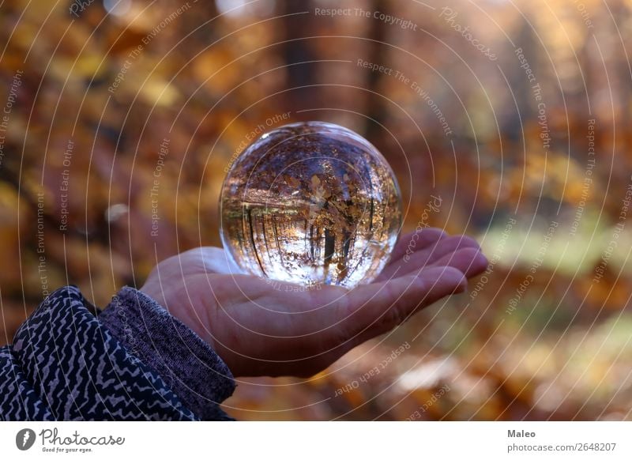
**Question:** Distance of the crystal ball at 311,207 from the lens? I need it in centimeters. Digits only.
**Answer:** 48.3

**Question:** Is the crystal ball at 311,207's width bigger than 4 centimetres?
**Answer:** Yes

